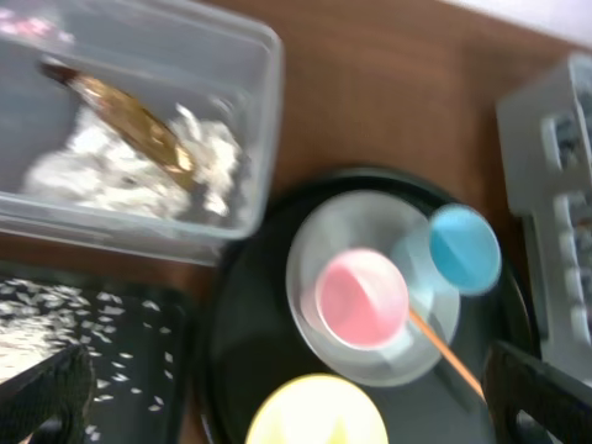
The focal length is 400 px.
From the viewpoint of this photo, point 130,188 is 35 centimetres away.
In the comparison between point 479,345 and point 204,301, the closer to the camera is point 204,301.
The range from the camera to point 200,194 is 37 centimetres.
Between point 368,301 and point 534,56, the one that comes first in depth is point 368,301.
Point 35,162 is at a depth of 35 centimetres.
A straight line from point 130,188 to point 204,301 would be 12 centimetres long.
